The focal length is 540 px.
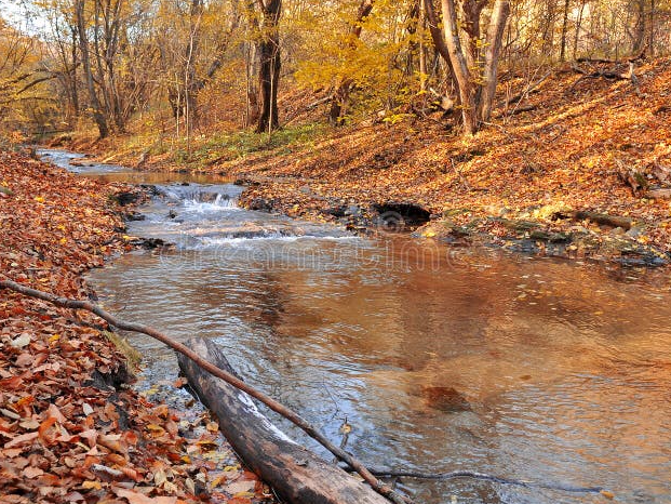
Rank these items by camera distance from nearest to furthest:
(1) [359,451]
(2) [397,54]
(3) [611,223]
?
(1) [359,451] → (3) [611,223] → (2) [397,54]

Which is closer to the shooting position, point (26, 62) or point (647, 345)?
point (647, 345)

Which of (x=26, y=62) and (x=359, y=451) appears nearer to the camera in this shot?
(x=359, y=451)

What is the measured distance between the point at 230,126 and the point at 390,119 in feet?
55.9

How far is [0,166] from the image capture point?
14074 millimetres

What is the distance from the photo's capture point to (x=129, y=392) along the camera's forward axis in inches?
183

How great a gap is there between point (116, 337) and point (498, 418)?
3.88 metres

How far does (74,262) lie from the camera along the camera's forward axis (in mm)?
8921

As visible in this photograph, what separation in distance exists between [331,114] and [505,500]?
948 inches

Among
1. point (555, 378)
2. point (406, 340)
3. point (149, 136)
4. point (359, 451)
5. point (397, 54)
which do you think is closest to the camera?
point (359, 451)

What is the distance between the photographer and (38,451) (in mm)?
2855

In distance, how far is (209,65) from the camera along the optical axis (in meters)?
34.6

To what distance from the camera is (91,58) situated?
1573 inches

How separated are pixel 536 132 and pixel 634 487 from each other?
15.8 metres

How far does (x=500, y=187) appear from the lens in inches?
614

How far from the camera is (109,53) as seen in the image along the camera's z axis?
1250 inches

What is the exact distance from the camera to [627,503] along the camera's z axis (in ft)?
12.3

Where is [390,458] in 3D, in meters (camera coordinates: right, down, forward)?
(0.43, 1.60, 4.22)

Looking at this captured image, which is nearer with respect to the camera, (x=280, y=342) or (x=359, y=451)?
(x=359, y=451)

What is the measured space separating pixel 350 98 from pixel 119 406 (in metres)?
24.0

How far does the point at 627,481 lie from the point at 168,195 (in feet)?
51.9

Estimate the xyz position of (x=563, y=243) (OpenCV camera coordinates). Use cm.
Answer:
(495, -18, 1177)

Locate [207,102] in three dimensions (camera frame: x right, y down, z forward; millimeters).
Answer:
(-8328, -9775, 34603)
